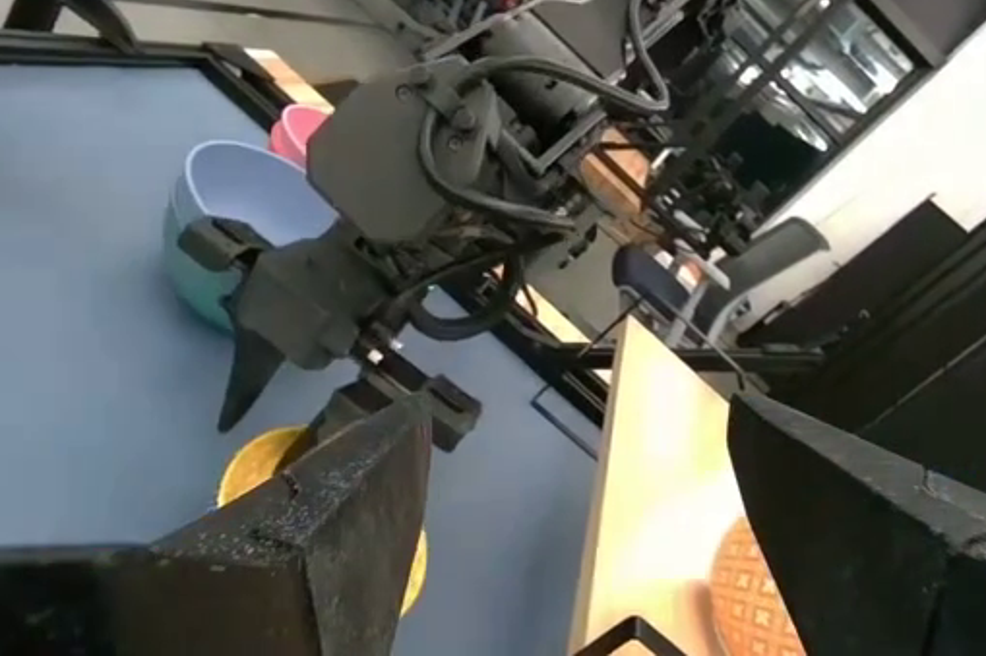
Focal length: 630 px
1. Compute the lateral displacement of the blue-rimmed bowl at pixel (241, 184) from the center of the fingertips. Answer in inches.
Close to 9.0 inches to the left.
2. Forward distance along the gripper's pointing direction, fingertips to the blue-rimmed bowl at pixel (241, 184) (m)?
About 0.384 meters along the axis.
